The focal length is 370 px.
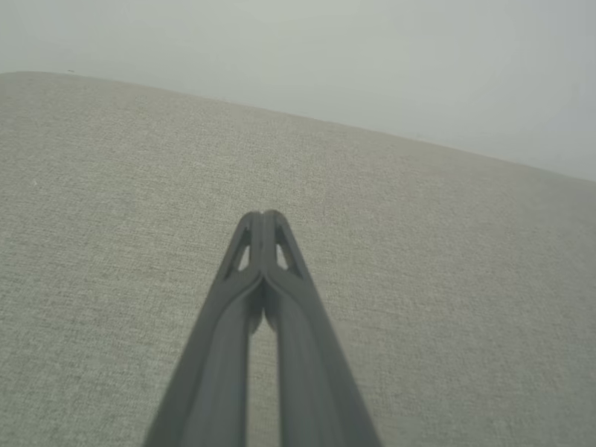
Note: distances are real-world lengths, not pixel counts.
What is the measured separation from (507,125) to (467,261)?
1.638ft

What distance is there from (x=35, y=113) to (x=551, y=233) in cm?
52.7

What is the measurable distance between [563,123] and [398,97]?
1.035 feet

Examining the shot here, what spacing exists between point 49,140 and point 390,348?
32.5 cm

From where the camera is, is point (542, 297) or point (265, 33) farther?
point (265, 33)

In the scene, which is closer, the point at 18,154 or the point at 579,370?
the point at 579,370

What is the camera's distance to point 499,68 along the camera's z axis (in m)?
0.613

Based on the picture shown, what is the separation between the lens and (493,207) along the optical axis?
37.8 centimetres

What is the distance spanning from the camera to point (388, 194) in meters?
0.352

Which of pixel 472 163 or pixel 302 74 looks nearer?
pixel 472 163

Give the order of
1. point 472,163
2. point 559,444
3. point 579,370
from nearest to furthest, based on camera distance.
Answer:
point 559,444, point 579,370, point 472,163

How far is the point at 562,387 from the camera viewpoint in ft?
0.776

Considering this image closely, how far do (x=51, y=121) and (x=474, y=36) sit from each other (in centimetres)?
62.1

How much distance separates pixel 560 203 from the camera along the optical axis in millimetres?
428

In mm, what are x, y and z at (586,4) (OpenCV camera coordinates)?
(455, -343, 550)

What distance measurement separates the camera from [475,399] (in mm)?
219

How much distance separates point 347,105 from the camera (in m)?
0.651

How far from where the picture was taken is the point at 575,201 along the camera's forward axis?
1.458 ft

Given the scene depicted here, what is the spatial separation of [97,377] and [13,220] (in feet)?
0.430

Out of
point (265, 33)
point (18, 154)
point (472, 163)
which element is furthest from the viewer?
point (265, 33)

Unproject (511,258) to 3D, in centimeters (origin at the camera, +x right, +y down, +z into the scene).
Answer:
(17.9, 2.9, 31.6)

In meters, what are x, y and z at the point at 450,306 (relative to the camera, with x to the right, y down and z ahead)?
(0.105, 0.057, 0.262)

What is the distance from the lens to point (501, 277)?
11.63 inches
